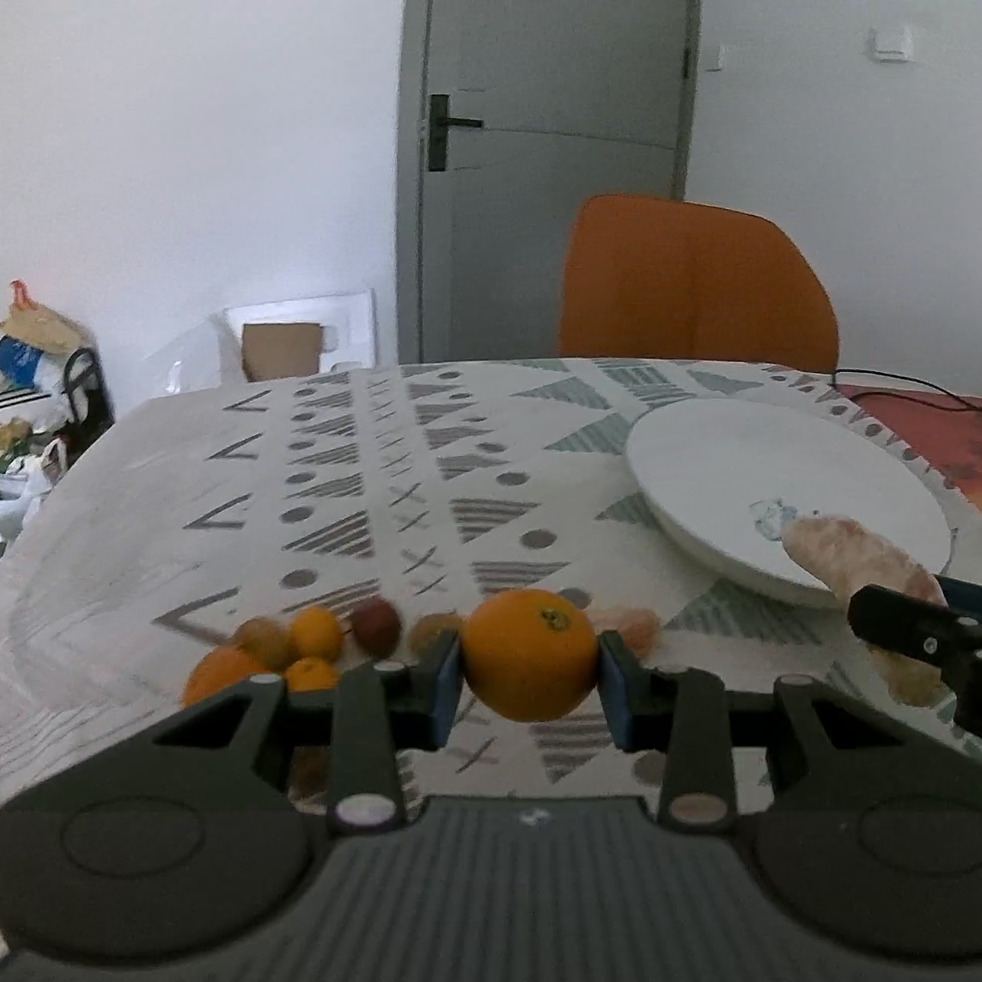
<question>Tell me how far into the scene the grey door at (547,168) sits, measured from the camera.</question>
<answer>1443 millimeters</answer>
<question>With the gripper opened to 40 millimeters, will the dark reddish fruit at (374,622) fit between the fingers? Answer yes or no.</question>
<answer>yes</answer>
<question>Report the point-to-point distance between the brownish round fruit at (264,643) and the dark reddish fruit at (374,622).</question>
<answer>47 millimeters</answer>
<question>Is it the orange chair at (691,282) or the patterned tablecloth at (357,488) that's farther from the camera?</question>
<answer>the orange chair</answer>
